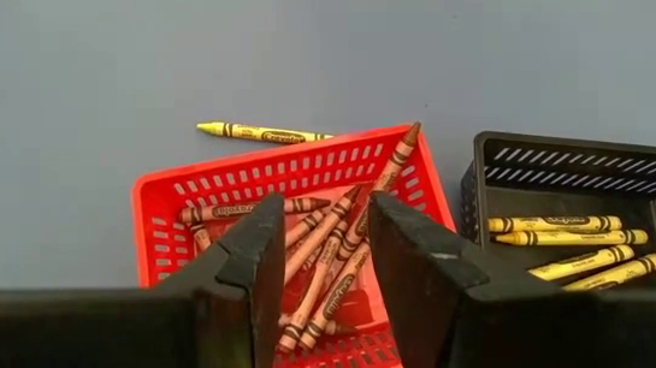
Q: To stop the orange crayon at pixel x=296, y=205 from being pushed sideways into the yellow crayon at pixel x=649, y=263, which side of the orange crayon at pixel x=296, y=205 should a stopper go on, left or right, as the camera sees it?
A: right
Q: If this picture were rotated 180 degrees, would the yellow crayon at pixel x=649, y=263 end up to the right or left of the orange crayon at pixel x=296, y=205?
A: left
